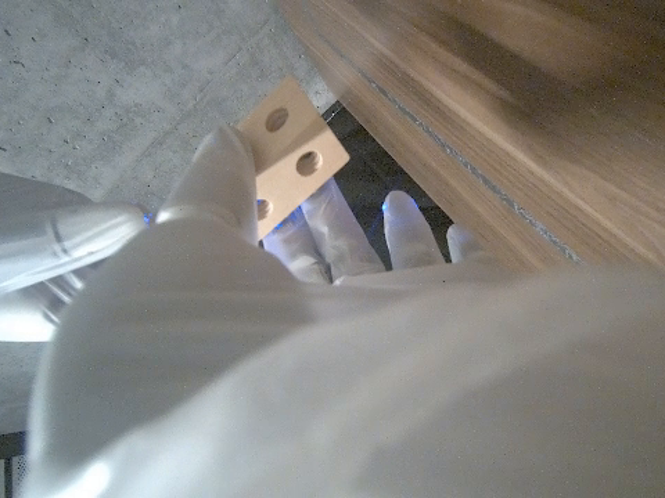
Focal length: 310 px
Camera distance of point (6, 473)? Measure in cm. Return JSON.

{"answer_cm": 117.6}

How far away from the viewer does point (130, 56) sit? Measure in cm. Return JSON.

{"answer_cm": 61.5}

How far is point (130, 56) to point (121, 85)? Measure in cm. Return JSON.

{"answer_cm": 5.6}

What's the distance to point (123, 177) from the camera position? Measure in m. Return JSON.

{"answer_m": 0.762}

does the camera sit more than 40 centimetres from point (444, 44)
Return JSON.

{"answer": false}

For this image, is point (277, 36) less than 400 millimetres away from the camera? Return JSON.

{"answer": false}

